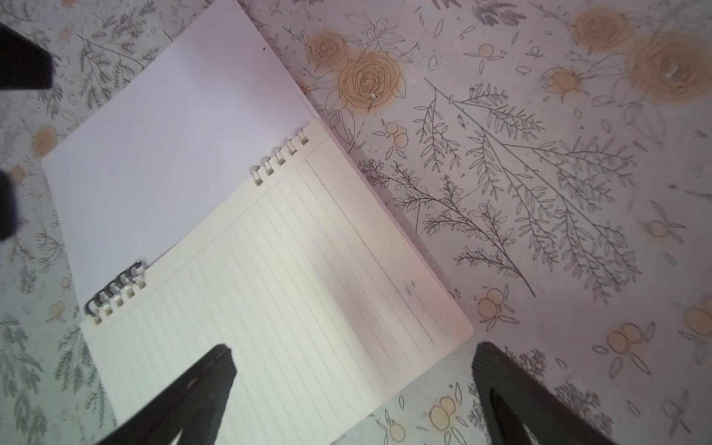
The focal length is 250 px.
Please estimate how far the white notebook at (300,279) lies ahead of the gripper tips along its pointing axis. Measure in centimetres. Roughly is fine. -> 6 centimetres.
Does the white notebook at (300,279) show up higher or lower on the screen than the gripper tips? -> Higher.
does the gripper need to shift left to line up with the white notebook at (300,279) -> Yes.
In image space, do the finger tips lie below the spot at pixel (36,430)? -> No.
